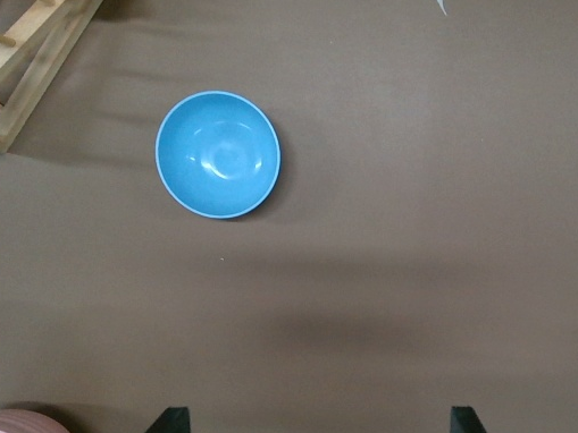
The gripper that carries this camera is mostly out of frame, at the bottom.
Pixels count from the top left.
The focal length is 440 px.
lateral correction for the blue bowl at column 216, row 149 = Left.
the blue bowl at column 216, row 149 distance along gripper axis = 0.36 m.
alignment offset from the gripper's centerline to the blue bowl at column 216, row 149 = Left 0.15 m / up 0.15 m.
